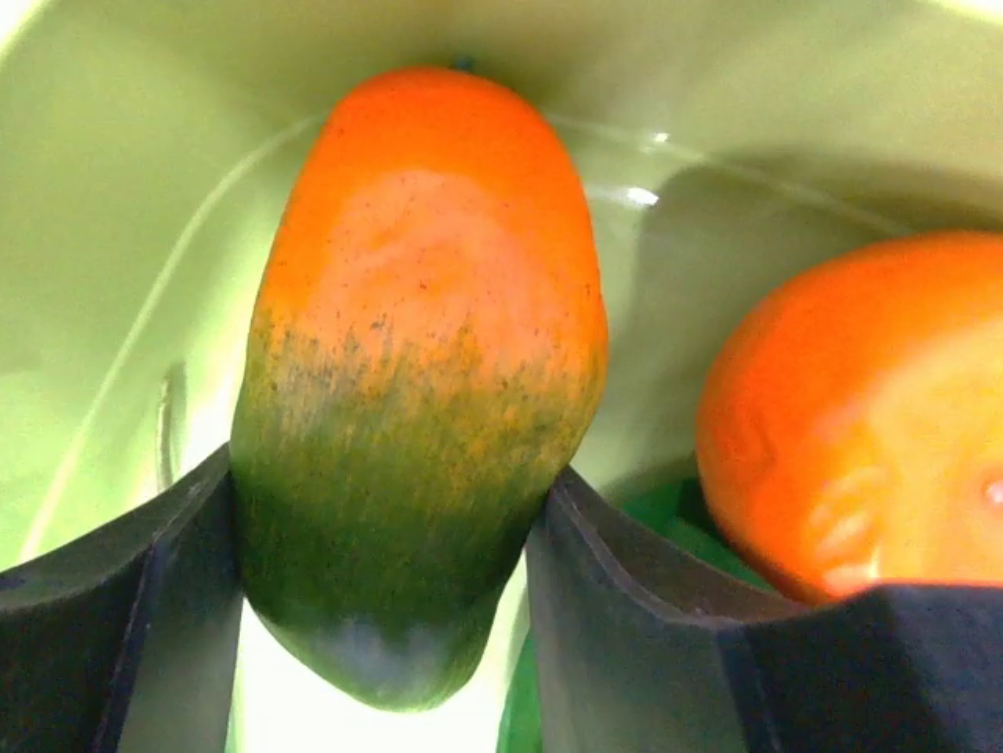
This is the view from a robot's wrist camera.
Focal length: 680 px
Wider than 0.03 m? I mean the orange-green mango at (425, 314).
Yes
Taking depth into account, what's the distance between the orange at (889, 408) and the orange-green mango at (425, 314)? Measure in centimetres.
7.2
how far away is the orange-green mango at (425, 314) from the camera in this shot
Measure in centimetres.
9.7
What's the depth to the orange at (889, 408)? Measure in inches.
4.0
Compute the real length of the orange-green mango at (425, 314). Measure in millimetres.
102
